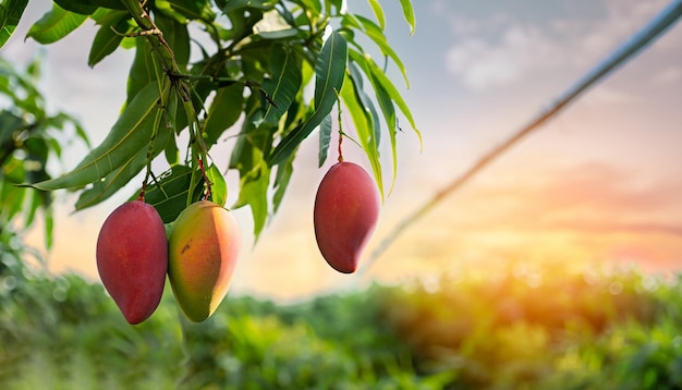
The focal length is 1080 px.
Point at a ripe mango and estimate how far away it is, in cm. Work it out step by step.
Position in the image: (133, 259)
Edge pixels: (131, 202), (136, 323)
Size in the image = sqrt((136 - 131)**2 + (323 - 202)**2) = 121 px
Actual size ~ 11.9 cm
Depth = focal length * actual size / size in the image = 1080 * 11.9 / 121 = 106.2 cm
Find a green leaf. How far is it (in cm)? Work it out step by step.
Position in the image: (114, 143)
Edge pixels: (46, 190), (167, 90)
Size in the image = sqrt((167 - 46)**2 + (190 - 90)**2) = 157 px
Actual size ~ 17.1 cm
Depth = focal length * actual size / size in the image = 1080 * 17.1 / 157 = 117.6 cm
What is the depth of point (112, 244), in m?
1.069
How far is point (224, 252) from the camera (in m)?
1.078
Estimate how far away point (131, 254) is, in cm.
105.7
